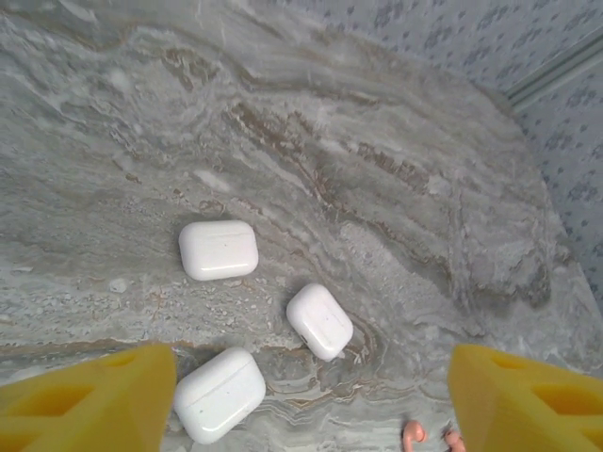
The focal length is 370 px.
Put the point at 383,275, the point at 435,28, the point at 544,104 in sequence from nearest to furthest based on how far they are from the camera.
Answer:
1. the point at 383,275
2. the point at 435,28
3. the point at 544,104

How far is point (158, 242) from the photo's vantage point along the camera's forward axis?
27.3cm

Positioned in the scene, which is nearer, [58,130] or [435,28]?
[58,130]

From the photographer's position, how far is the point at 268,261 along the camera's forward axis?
31.7 centimetres

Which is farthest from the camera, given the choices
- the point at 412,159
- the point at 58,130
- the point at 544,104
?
the point at 544,104

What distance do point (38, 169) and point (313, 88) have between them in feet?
0.967

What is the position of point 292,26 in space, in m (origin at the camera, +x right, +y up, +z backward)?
(-0.017, 0.249, -0.457)

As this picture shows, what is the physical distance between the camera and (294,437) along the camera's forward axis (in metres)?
0.274

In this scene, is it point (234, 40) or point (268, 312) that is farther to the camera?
point (234, 40)

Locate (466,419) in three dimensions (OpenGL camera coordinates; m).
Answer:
(0.037, -0.045, -0.085)

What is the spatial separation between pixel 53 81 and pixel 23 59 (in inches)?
0.91

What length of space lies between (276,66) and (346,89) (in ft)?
0.331

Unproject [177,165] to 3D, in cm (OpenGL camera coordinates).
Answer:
(-10.6, 5.0, -30.4)

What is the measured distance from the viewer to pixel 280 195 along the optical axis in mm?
350

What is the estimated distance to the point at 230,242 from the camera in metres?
0.281

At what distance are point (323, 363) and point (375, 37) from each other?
1.635 ft

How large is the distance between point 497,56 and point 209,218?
0.657 m

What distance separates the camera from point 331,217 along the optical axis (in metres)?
0.374

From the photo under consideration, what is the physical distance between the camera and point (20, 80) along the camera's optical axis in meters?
0.261

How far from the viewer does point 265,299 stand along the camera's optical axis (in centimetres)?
30.3

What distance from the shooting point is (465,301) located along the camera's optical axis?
444 mm

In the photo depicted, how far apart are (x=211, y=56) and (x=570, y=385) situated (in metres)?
0.386

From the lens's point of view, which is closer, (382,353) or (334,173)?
(382,353)
